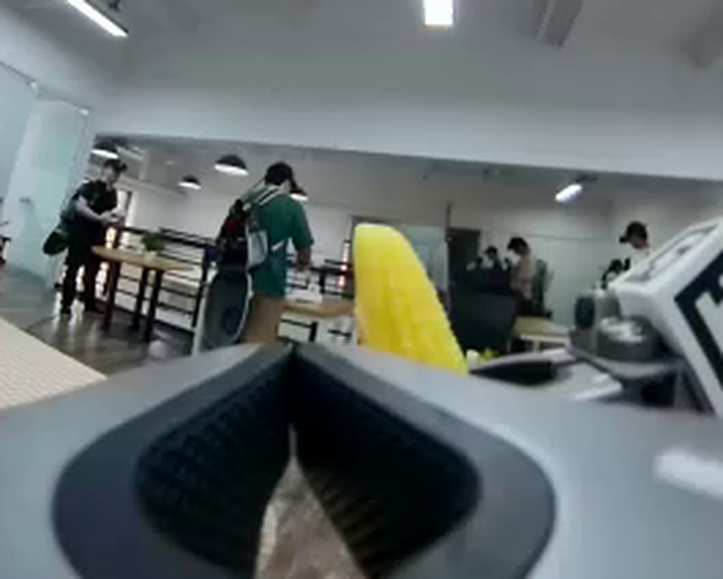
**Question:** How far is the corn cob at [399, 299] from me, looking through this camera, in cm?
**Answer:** around 22.4 cm

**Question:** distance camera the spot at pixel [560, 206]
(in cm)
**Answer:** around 573.4 cm

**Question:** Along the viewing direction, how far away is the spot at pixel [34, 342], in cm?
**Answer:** around 89.1 cm

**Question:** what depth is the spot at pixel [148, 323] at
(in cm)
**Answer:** around 357.2 cm

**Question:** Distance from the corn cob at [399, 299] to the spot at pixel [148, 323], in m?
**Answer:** around 3.876 m

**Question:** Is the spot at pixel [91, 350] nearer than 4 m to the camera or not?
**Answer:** yes

